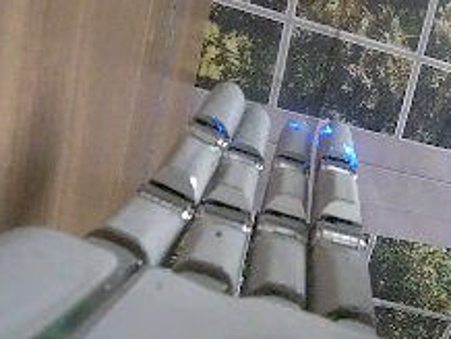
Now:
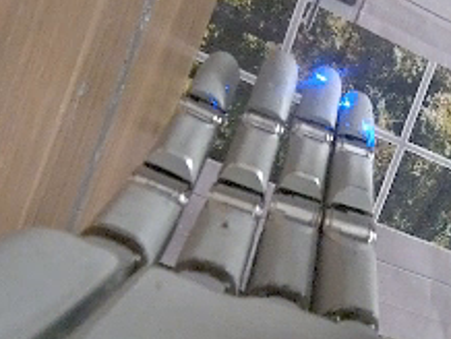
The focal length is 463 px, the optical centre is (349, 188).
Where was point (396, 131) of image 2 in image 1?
[411, 46]
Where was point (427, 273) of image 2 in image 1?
out of view
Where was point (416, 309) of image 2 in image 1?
[445, 214]
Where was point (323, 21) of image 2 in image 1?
out of view
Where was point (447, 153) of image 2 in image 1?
out of view
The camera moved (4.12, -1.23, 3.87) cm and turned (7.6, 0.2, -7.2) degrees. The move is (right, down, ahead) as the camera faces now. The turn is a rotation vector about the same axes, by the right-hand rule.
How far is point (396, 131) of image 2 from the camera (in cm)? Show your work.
Match in image 1: (411, 46)
Lens distortion: small, but non-square pixels can throw off triangulation
Depth by eye ≈ 66.5 cm
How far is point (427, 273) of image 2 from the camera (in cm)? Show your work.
Match in image 1: out of view, so can't triangulate
Depth by eye ≈ 71.6 cm
